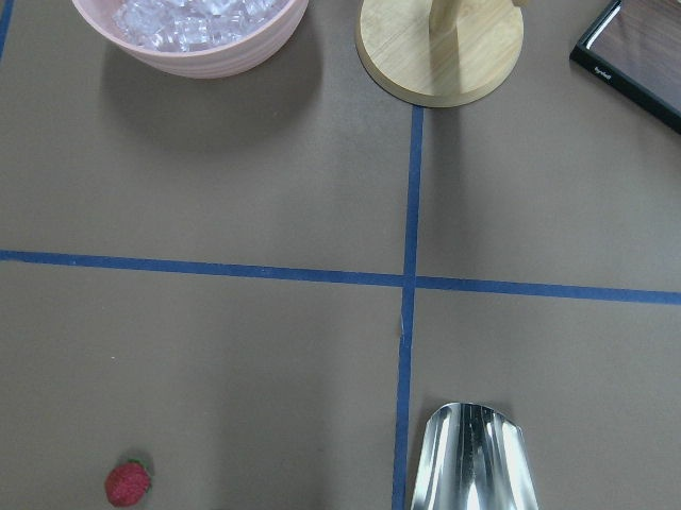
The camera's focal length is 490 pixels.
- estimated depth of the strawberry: 372 millimetres.
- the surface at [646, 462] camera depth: 386 millimetres.
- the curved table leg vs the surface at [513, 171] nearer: No curved table leg visible.
